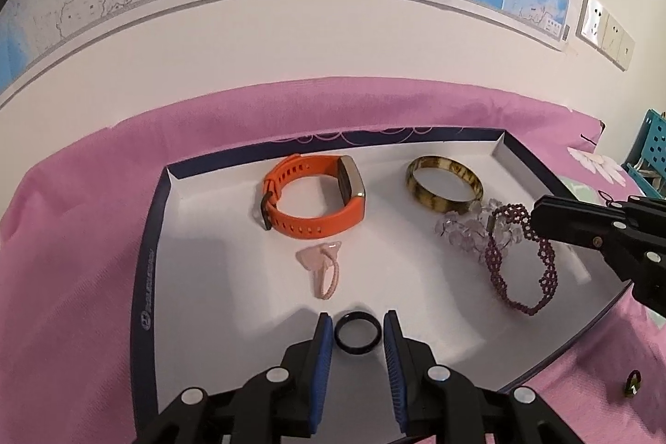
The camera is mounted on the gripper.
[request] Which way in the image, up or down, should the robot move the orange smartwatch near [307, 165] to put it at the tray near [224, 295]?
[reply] Down.
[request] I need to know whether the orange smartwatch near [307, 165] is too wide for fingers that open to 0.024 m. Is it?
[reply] Yes.
